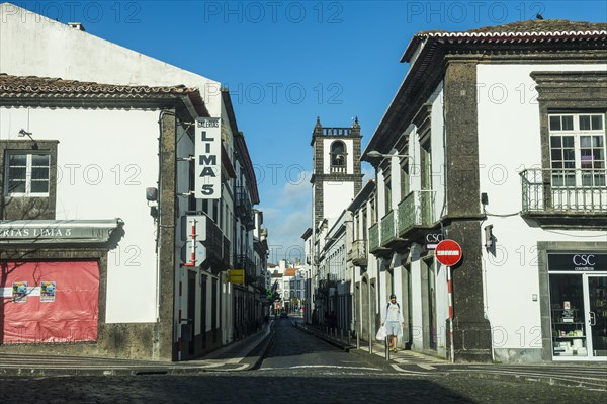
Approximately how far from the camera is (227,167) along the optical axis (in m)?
27.2

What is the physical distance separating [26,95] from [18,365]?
6.45 meters

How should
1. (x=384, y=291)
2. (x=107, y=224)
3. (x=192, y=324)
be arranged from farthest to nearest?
(x=384, y=291), (x=192, y=324), (x=107, y=224)

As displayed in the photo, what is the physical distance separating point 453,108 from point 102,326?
9587mm

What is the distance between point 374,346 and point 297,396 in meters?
16.9

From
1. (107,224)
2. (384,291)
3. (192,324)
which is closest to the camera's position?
(107,224)

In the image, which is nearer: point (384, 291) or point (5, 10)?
point (5, 10)

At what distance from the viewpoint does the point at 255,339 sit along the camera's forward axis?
110ft

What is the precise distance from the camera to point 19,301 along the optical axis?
16312mm

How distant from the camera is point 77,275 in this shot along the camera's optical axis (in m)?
16.4

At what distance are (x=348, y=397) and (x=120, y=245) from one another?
842cm

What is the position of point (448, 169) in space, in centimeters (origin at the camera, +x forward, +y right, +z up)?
(1655, 342, 76)

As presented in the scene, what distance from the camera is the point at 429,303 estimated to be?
20.0 meters

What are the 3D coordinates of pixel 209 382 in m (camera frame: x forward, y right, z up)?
(11.67, -1.55, -2.99)

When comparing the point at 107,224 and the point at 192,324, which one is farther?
the point at 192,324

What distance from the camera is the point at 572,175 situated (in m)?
16.5

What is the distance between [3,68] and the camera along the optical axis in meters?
20.1

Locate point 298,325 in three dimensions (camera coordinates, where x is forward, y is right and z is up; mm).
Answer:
(69625, -451, -12229)

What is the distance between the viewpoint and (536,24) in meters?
19.1

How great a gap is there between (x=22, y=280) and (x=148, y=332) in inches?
126

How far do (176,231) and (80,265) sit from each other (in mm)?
2348

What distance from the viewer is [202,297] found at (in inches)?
864

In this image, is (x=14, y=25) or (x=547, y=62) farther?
(x=14, y=25)
